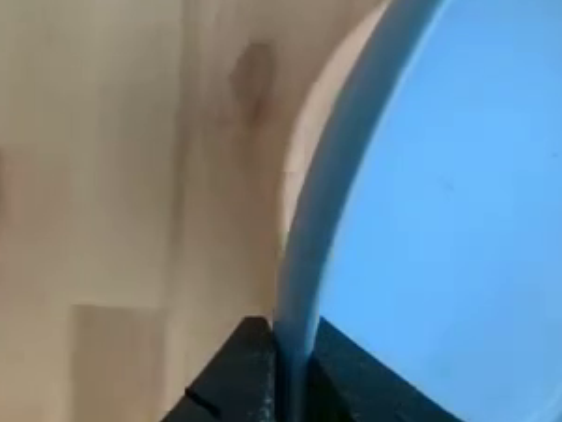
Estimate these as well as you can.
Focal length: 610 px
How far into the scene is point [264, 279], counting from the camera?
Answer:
The camera is 26.3 centimetres from point [264, 279].
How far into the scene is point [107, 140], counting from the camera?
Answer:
The camera is 24.3 centimetres from point [107, 140].
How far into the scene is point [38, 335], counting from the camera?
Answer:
The camera is 24.9 centimetres from point [38, 335].
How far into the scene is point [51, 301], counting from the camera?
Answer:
The camera is 24.8 centimetres from point [51, 301].
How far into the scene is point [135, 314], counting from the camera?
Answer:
The camera is 25.5 centimetres from point [135, 314].
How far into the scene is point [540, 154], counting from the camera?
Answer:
The camera is 15.3 centimetres from point [540, 154].
